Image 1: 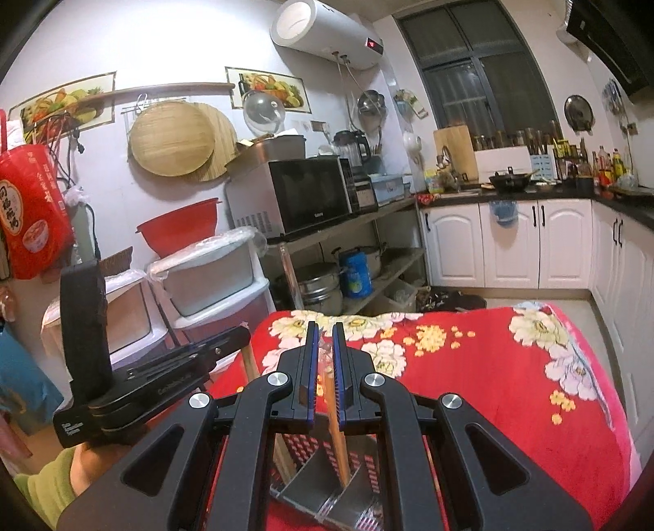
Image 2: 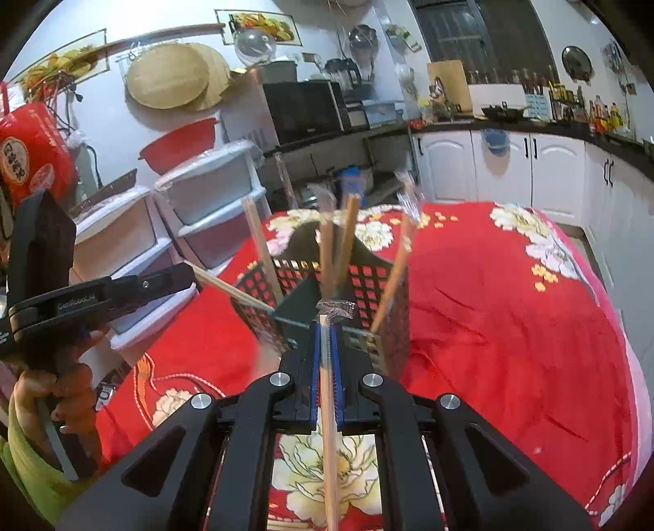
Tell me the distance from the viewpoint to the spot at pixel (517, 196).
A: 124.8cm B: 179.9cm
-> A
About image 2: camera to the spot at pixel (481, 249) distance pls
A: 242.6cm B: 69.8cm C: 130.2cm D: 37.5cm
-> D
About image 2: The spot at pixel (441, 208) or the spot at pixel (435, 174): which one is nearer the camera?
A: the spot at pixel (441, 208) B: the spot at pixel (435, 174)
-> A
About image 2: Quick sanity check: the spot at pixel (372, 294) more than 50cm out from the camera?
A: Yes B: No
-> B
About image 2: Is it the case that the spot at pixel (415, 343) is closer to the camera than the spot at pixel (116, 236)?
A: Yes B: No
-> A
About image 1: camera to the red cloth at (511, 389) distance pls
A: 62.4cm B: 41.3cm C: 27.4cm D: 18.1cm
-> C
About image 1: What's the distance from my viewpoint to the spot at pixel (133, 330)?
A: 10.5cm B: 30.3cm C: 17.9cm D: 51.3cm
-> D
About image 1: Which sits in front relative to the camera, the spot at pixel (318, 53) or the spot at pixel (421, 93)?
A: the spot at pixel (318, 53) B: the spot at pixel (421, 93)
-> A
